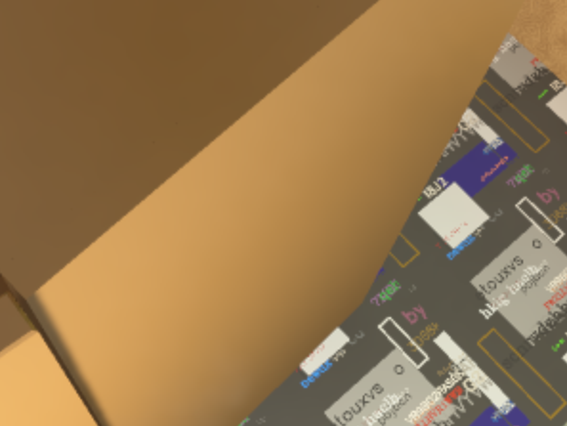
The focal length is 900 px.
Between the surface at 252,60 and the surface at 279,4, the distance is 2.1 centimeters.
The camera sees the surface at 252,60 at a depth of 26.5 centimeters.
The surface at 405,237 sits 92.3 centimeters from the camera.
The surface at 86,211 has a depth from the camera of 24.2 centimeters.
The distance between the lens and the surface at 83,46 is 26.2 centimeters.
